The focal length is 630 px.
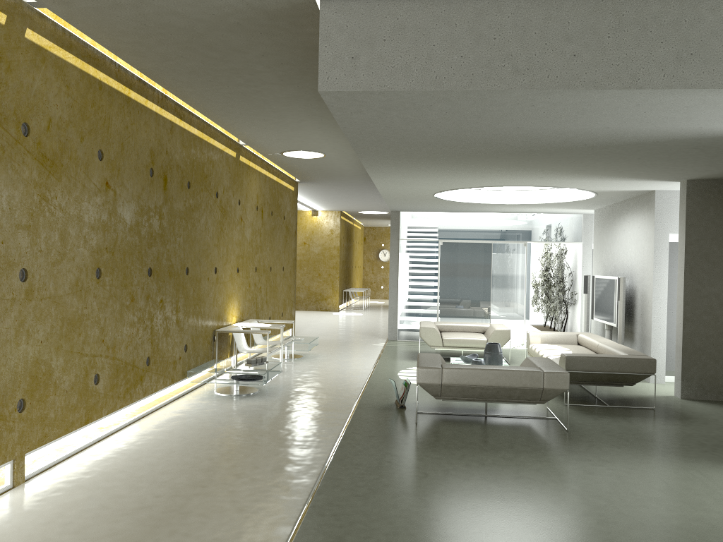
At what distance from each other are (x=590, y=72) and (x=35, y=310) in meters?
4.08

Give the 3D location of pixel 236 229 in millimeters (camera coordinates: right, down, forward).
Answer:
(-1830, -613, 9143)

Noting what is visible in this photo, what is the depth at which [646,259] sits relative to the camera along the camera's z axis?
9.02 metres

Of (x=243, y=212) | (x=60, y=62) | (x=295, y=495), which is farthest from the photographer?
(x=243, y=212)

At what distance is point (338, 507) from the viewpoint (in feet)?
13.3

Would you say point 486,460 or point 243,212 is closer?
point 486,460

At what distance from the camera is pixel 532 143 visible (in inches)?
223

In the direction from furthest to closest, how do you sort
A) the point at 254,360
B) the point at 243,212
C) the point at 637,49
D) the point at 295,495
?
the point at 243,212
the point at 254,360
the point at 295,495
the point at 637,49

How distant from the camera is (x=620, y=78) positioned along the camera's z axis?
3.90 m

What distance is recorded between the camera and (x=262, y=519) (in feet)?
12.6

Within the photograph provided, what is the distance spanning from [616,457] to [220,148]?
6.01 meters

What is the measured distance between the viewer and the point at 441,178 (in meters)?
8.08

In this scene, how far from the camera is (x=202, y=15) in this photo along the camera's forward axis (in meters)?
4.39

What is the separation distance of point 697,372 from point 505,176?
3.37 metres

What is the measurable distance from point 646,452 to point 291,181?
9.03 meters

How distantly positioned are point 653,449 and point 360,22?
4.35 metres

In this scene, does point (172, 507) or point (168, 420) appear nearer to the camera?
point (172, 507)

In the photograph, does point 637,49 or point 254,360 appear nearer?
point 637,49

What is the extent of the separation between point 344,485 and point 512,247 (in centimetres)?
917

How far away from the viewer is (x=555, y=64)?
12.9ft

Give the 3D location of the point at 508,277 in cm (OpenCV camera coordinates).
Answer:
(300, 14, 1281)

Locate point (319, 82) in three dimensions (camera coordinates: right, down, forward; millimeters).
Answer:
(-274, -1231, 4083)

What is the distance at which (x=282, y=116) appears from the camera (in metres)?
7.37
